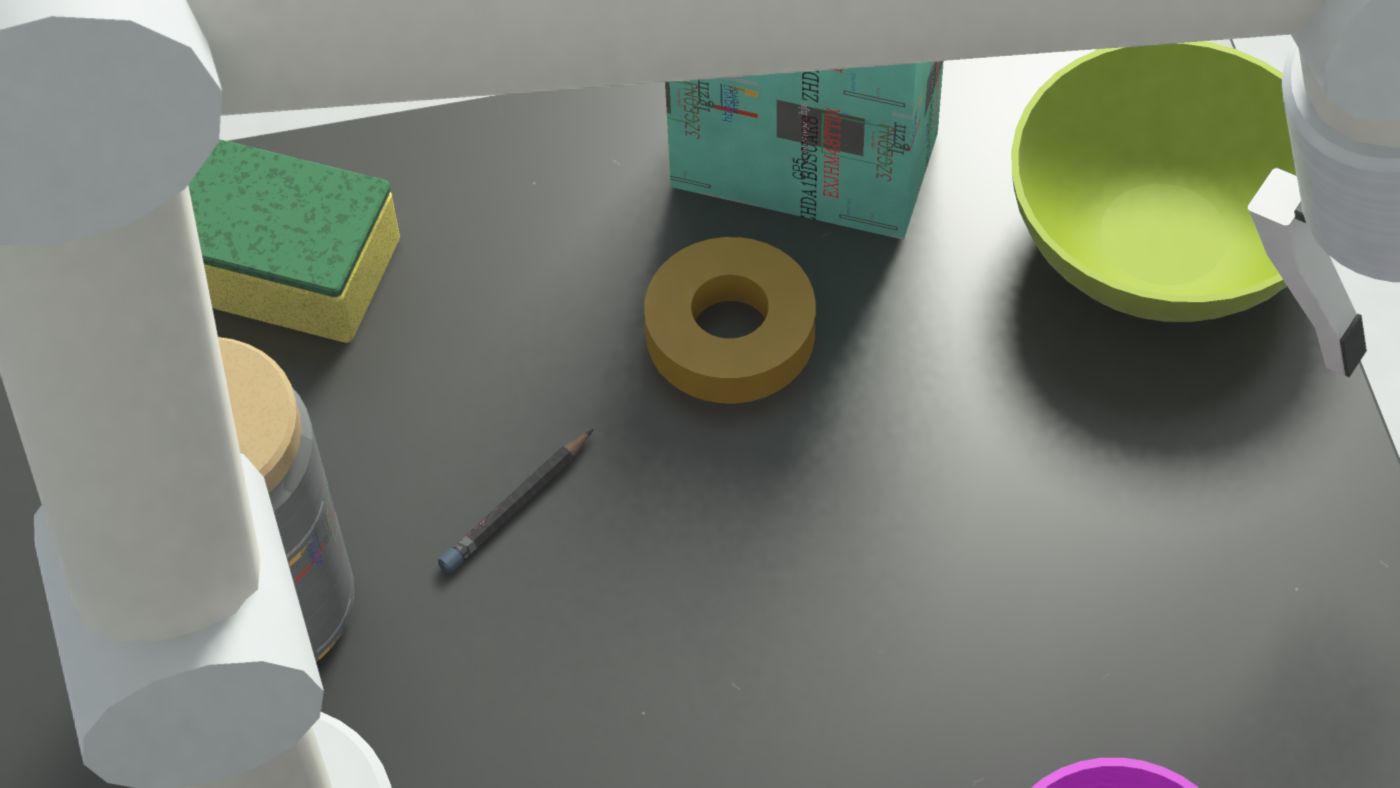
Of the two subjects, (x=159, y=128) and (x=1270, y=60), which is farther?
(x=1270, y=60)

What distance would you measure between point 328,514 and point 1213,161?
0.417 m

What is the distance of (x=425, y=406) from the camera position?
109.9cm

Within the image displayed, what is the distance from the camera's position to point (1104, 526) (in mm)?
1061

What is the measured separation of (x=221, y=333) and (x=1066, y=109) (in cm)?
36.9

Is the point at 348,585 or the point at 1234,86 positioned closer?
the point at 348,585

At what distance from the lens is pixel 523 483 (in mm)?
1070

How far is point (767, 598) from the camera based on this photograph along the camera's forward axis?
1047mm

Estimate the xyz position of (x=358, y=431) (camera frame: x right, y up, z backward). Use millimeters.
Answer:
(-140, -15, -1094)

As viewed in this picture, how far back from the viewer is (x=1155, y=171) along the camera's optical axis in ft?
3.771

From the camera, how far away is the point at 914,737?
1013 millimetres

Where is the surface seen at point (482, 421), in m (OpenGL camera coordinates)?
(-0.089, -0.011, -1.095)

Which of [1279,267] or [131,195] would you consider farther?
[1279,267]

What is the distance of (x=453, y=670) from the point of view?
103.3cm

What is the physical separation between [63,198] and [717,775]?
1.561ft

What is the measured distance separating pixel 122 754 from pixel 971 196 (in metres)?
0.489

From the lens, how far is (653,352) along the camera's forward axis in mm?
1101
